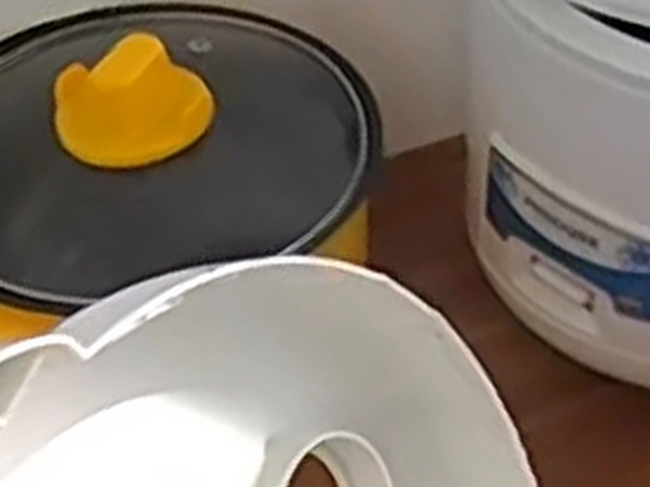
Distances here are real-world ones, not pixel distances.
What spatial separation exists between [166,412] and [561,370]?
12.24 inches

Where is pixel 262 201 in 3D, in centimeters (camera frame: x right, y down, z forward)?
(-2.6, -1.8, 55.8)

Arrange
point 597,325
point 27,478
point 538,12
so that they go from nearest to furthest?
point 27,478 → point 538,12 → point 597,325

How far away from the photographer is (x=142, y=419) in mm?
259

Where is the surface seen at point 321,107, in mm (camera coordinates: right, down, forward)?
(-1, -58, 557)

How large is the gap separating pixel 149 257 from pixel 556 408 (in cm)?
18.0

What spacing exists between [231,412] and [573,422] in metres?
0.292

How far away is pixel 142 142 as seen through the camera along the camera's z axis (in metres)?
0.467

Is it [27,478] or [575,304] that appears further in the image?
[575,304]

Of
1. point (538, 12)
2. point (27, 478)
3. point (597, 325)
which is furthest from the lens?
point (597, 325)

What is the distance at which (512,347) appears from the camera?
1.818 ft

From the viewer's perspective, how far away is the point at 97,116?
1.527 ft

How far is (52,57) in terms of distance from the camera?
0.540m

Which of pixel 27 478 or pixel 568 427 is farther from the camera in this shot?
pixel 568 427

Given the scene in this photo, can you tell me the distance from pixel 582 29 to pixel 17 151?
231 millimetres

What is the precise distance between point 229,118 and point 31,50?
8.3 cm

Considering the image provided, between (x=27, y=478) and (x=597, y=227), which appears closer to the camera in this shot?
(x=27, y=478)

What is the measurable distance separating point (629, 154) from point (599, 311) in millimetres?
87

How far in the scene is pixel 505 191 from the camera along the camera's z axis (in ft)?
1.677

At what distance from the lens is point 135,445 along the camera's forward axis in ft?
0.837

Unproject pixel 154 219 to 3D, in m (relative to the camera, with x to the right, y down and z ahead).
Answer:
(-0.070, -0.010, 0.549)

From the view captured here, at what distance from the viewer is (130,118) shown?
0.466 m

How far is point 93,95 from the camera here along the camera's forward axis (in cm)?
46.5
